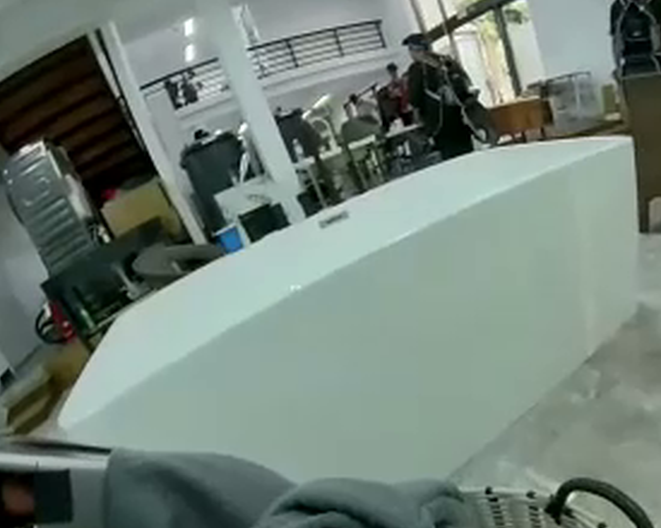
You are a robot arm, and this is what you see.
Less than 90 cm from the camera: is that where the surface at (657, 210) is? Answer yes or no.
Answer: No
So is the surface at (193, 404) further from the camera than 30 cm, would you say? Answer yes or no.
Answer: Yes
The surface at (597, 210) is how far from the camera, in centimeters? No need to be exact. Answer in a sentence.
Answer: Along the camera's viewing axis, the surface at (597, 210) is 79 cm out.
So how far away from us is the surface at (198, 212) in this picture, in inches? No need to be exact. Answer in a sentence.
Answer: Seen from the camera, the surface at (198, 212) lies at a depth of 152 in.
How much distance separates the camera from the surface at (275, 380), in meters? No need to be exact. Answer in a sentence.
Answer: The distance between the lens and the surface at (275, 380) is 0.55 m.
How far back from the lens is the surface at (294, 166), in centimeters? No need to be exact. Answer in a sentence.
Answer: Seen from the camera, the surface at (294, 166) lies at a depth of 349 cm.
